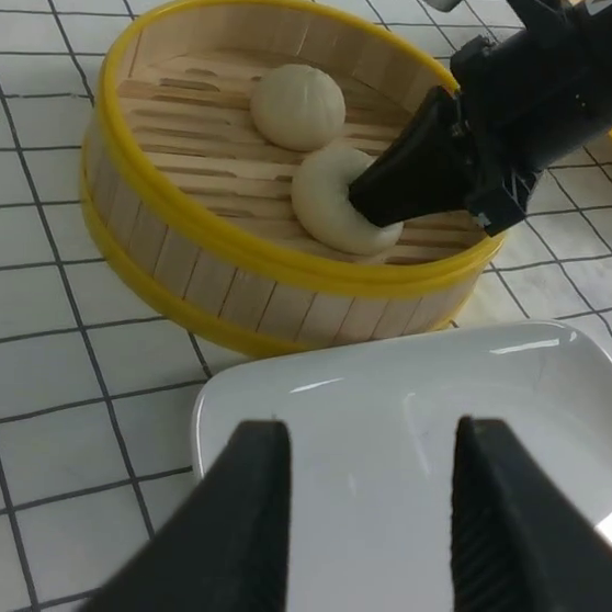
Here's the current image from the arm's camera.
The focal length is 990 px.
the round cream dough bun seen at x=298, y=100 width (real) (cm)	5
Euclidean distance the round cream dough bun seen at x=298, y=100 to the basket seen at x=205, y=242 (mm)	127
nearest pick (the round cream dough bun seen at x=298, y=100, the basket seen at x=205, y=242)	basket
